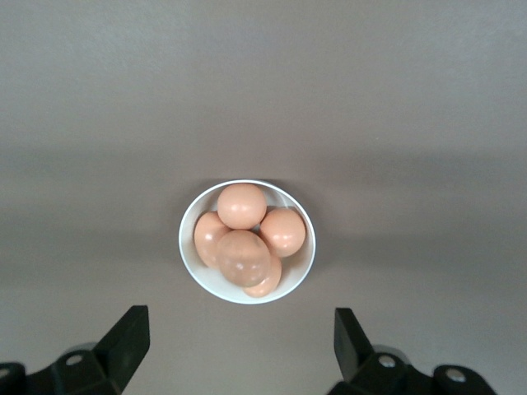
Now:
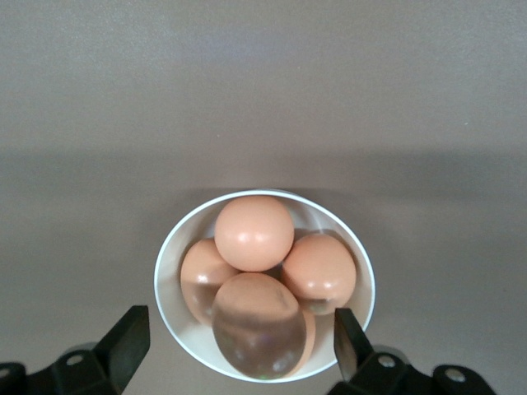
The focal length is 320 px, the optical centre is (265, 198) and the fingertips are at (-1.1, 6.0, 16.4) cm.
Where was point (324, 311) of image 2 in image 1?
[284, 254]
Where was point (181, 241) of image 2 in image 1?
[195, 212]
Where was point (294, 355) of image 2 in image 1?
[264, 275]
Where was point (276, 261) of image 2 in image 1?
[255, 223]
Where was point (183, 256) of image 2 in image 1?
[196, 221]
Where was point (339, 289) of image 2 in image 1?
[293, 240]
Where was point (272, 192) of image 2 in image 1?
[254, 181]
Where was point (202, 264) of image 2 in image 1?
[209, 226]
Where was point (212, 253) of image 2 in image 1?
[215, 220]
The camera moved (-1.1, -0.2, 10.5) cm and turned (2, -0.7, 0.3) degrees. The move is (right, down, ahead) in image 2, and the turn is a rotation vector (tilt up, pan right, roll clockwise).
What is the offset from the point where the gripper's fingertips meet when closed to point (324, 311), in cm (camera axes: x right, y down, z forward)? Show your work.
In image 1: (284, 254)
Lens distortion: small
Without the rotation = (284, 254) rotated by (-2, 0.7, -0.3) degrees = (288, 266)
Parallax in y = 266 - 311 = -45 px
Pixels from centre = 266 - 198 = 68 px
Depth = (focal length × move down - pixels from centre × move ahead) / parallax = (320 × (-0.2) - 68 × 10.5) / (-45) = (-64 - 714) / (-45) = -778 / (-45) = 17.3 cm
Right of the camera = (x - centre x) × depth / focal length = (324 - 265) × 17.3 / 320 = 3.2 cm
Down from the camera = (y - centre y) × depth / focal length = (311 - 198) × 17.3 / 320 = 6.1 cm
Offset = (right, down, depth) - fingertips = (3.2, 6.1, 17.3) - (-1.1, 6.0, 16.4) = (4.3, 0.1, 0.9) cm
Between the fingers? maybe
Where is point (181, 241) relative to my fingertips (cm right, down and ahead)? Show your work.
In image 1: (195, 212)
Lens distortion: small
Without the rotation = (195, 212) rotated by (-2, 0.7, -0.3) degrees = (199, 224)
Parallax in x = 199 - 181 = 18 px
Pixels from centre = 199 - 265 = -66 px
Depth = (focal length × move right - pixels from centre × move ahead) / parallax = (320 × (-1.1) - (-66) × 10.5) / 18 = (-352 - (-693)) / 18 = 341 / 18 = 18.9 cm
Right of the camera = (x - centre x) × depth / focal length = (181 - 265) × 18.9 / 320 = -5.0 cm
Down from the camera = (y - centre y) × depth / focal length = (241 - 198) × 18.9 / 320 = 2.5 cm
Offset = (right, down, depth) - fingertips = (-5.0, 2.5, 18.9) - (-1.1, 6.0, 16.4) = (-3.9, -3.5, 2.5) cm
Between the fingers? no
